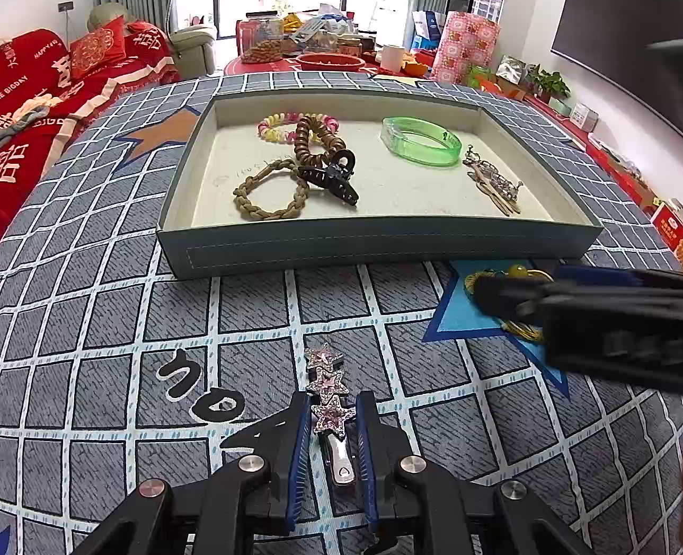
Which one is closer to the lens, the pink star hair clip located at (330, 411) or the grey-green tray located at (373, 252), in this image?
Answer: pink star hair clip
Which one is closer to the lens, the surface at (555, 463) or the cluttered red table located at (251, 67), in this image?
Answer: surface at (555, 463)
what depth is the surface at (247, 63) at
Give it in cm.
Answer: 97.2
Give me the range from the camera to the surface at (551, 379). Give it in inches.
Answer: 5.6
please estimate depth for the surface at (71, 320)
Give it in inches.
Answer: 5.4
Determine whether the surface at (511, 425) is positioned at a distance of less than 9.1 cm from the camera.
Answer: No.
